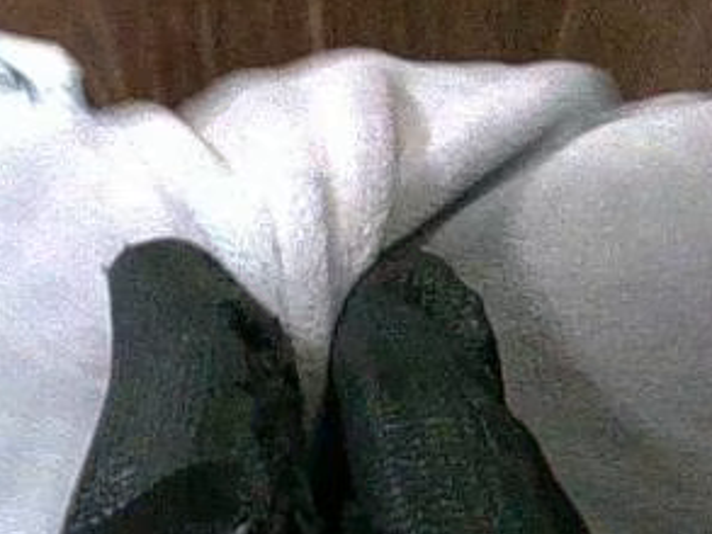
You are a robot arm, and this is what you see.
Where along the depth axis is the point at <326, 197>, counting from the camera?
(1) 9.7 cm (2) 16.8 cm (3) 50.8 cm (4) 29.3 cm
(1)
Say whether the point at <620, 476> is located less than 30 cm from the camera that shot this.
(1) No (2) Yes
(2)
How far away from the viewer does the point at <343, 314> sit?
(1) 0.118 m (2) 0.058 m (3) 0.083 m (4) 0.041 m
(3)
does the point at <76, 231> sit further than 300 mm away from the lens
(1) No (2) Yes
(1)
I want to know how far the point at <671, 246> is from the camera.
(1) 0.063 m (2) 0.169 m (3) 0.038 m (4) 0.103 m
(4)
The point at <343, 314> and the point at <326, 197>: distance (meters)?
0.017 m.
